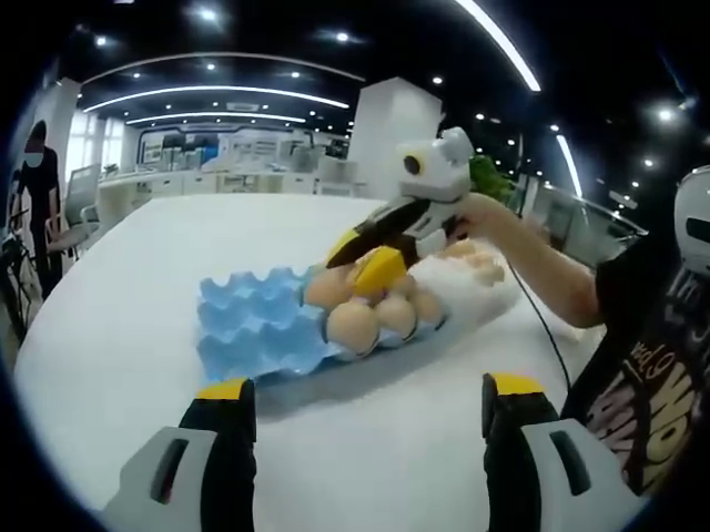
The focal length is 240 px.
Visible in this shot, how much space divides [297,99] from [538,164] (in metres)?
4.66

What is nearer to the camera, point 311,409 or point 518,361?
point 311,409

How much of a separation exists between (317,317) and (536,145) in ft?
15.03

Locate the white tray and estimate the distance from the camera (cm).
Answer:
[488,305], 34.5 cm

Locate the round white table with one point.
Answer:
(122, 333)

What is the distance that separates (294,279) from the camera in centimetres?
25.1

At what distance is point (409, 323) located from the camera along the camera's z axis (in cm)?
19.7

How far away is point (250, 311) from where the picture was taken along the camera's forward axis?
0.19 meters

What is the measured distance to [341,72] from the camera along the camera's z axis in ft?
10.08

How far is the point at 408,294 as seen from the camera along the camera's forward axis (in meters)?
0.25

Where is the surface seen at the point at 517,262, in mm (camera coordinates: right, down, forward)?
(211, -12, 274)

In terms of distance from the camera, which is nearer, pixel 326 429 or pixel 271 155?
pixel 326 429

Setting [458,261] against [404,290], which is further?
[458,261]

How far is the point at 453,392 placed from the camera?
0.18 m

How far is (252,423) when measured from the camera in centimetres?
7.8

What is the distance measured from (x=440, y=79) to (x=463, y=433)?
14.027ft

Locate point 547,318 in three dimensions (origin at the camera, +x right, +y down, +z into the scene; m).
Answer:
(0.343, 0.090, 0.334)

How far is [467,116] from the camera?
325.3cm

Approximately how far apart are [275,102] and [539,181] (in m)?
5.20

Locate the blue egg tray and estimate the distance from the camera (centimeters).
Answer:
(250, 327), 15.8 centimeters
